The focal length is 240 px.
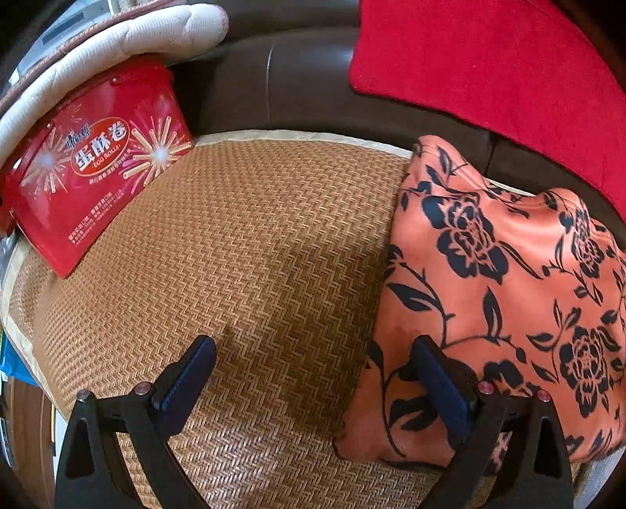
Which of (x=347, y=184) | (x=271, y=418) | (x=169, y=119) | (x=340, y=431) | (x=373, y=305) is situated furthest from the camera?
(x=169, y=119)

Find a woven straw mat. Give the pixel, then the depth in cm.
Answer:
(243, 250), 18.4 cm

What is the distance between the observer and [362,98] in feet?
0.88

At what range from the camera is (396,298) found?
4.66 inches

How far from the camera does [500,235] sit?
0.466ft

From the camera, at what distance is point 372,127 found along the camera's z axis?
0.29 m

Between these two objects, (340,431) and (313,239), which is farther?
(313,239)

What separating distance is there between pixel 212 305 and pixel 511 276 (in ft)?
0.70

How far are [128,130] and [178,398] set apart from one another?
1.166 feet

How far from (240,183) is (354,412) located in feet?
0.76

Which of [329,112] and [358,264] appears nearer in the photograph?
[358,264]

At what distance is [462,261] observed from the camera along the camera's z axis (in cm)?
12.9

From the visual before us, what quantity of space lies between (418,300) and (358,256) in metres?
0.06

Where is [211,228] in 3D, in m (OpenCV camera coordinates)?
(-0.091, -0.036, 0.205)

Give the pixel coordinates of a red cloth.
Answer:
(488, 63)

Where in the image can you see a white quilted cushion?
(117, 35)

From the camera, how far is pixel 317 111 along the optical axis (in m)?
0.30

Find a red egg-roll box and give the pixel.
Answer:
(93, 165)

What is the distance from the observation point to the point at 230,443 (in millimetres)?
107

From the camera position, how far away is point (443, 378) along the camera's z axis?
0.07m

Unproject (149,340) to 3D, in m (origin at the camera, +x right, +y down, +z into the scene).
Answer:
(-0.124, 0.056, 0.148)
